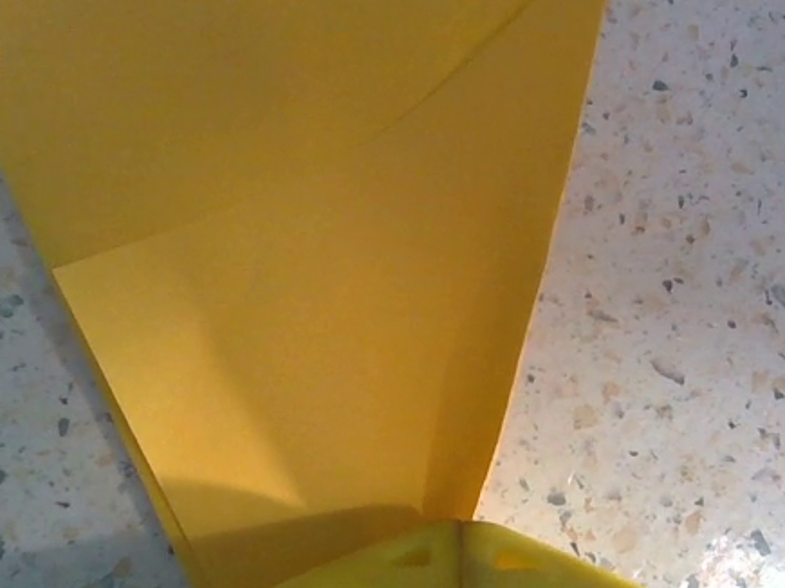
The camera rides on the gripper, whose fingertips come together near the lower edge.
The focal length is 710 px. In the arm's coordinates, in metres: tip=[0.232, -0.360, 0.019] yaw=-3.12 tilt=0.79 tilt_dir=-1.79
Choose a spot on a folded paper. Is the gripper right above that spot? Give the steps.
Folded paper: at (307, 199)
Spot straight below the gripper: (449, 560)
Error right in the image: about -0.023 m
Error up in the image: about 0.054 m
Image right, in the arm's axes = (cos(yaw), sin(yaw)) = (cos(-3.12), sin(-3.12)) = (-1.000, -0.022)
Image up, in the arm's axes = (-sin(yaw), cos(yaw)) = (0.022, -1.000)
Move = error right * image right + error up * image up = -0.023 * (-1.000, -0.022) + 0.054 * (0.022, -1.000) = (0.024, -0.053) m
Goal = tip + move = (0.232, -0.360) + (0.024, -0.053) = (0.256, -0.413) m
Distance to move = sqrt(0.024^2 + (-0.053)^2) = 0.058 m
Lined up (within 0.02 m)? 0.058 >= 0.02, so no
